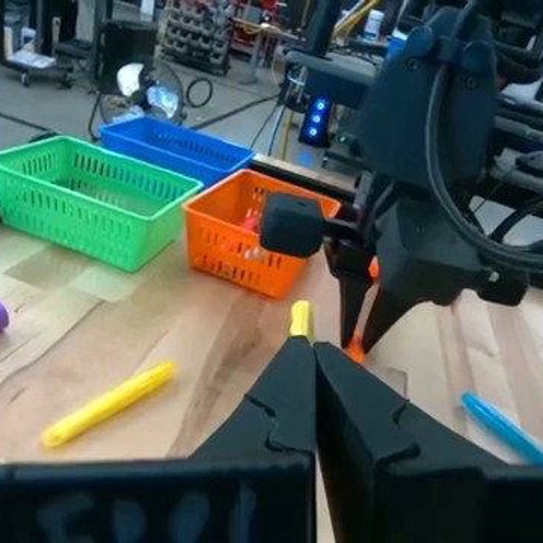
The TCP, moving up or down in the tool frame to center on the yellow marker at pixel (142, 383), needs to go 101 mm down.
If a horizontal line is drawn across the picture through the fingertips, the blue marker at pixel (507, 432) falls below it.
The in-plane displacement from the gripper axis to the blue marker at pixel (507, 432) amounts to 150 mm right and 159 mm down.
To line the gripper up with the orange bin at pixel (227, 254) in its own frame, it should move 49 mm left and 66 mm down.
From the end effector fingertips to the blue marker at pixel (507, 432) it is 284 mm.
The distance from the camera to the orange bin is 405 mm.
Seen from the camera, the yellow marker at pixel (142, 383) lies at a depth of 284 mm.
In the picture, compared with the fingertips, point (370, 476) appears lower.
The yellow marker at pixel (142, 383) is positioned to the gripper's left.
